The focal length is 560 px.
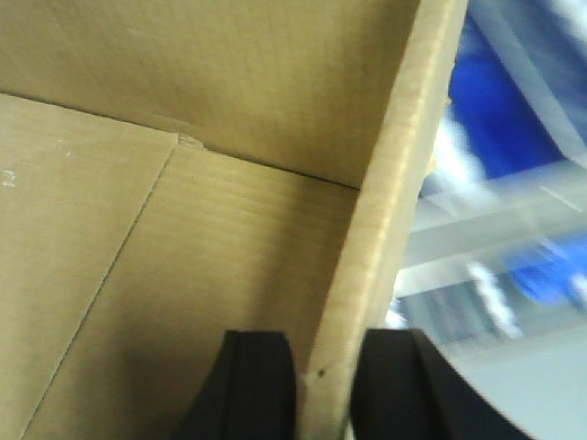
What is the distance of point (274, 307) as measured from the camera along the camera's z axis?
0.969 feet

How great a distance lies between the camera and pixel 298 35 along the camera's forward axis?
0.230 metres

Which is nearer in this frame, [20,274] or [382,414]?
[382,414]

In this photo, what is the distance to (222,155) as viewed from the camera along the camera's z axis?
0.338 metres

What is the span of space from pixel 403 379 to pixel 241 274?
21.9cm

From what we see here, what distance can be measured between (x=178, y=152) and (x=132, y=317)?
4.06 inches

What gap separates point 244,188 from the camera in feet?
1.078

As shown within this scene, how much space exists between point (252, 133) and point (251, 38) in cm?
7.4

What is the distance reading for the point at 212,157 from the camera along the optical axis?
338 millimetres

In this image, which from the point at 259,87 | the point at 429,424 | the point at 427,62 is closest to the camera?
the point at 429,424

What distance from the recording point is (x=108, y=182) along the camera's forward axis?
13.50 inches

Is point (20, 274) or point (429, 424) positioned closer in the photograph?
point (429, 424)

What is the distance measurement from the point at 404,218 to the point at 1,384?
25.2 centimetres

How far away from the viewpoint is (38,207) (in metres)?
0.341

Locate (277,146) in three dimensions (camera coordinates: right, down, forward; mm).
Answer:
(-9, -42, 314)

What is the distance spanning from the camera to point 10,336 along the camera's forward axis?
0.306m

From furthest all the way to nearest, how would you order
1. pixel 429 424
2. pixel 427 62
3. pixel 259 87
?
pixel 259 87, pixel 427 62, pixel 429 424

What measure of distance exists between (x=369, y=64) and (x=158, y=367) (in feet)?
0.598

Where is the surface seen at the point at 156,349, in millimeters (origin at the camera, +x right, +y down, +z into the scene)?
(-71, 67, 293)

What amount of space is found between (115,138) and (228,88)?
0.104 m

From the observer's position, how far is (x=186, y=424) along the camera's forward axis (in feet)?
0.275

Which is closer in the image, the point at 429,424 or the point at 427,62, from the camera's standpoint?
the point at 429,424

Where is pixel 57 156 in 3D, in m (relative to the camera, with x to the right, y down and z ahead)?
(-0.147, -0.040, 0.355)
